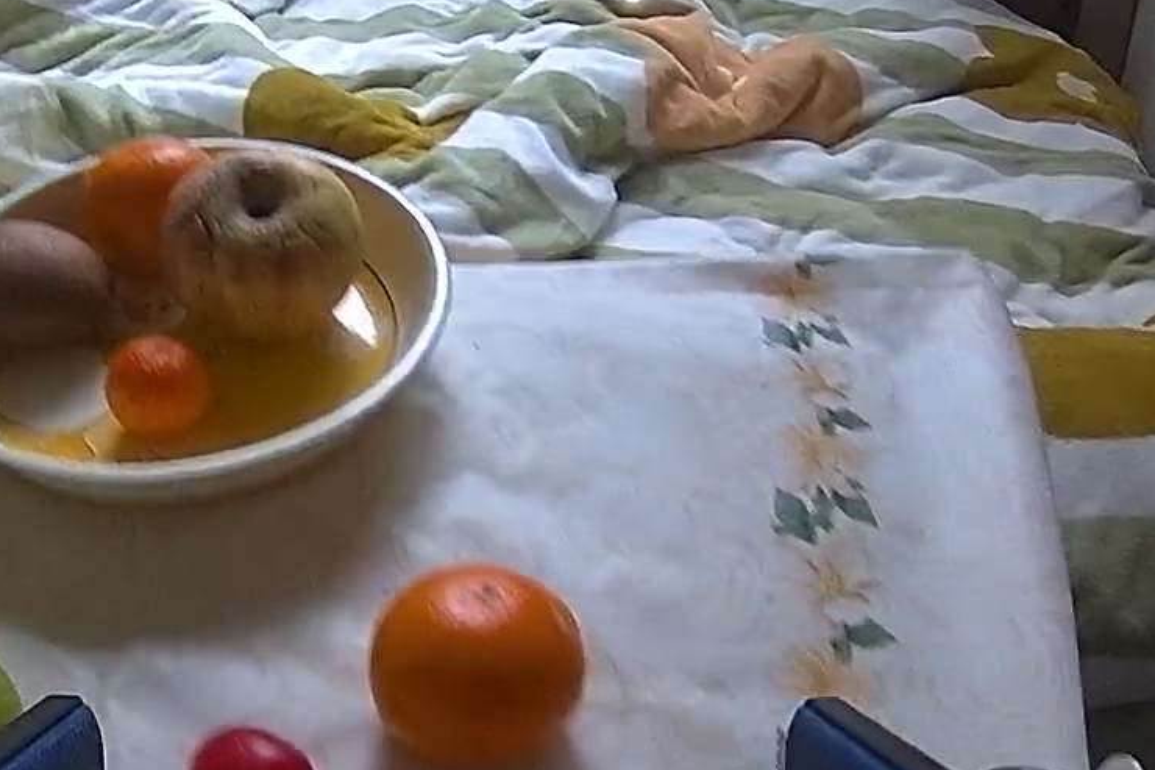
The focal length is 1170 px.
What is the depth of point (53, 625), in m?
0.34
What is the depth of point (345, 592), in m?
0.35
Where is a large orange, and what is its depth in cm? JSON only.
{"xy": [476, 663], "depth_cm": 28.7}
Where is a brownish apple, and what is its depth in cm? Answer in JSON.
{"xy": [259, 239], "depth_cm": 38.1}
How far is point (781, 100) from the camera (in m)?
0.92
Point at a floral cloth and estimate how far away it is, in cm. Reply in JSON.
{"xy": [732, 475], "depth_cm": 38.7}
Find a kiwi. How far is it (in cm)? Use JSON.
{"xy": [28, 283], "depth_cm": 39.7}
